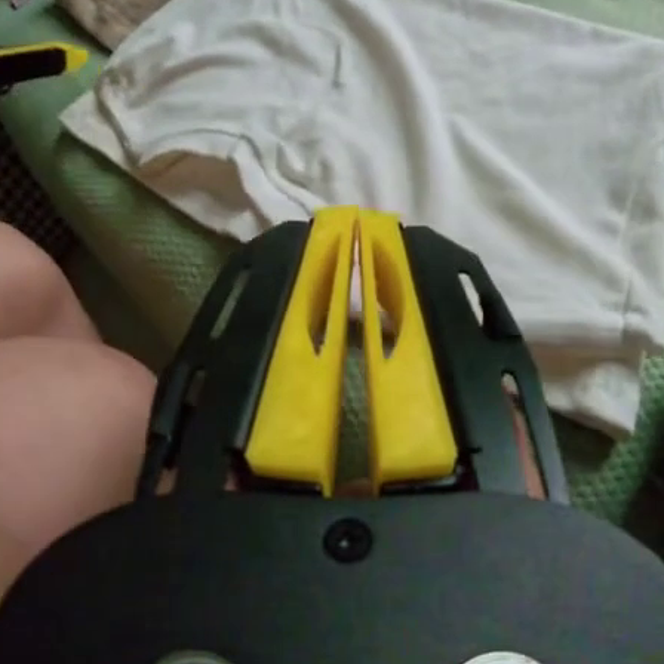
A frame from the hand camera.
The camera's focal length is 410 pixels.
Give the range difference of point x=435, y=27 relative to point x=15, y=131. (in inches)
-6.3 inches.
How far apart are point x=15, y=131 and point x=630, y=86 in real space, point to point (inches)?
31.4 inches.
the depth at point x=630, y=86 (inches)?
10.2 inches.
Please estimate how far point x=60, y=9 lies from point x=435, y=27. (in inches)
25.9 inches.
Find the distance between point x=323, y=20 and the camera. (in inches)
13.7 inches.
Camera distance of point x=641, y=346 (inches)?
7.7 inches.
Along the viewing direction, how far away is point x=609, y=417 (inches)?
7.5 inches.
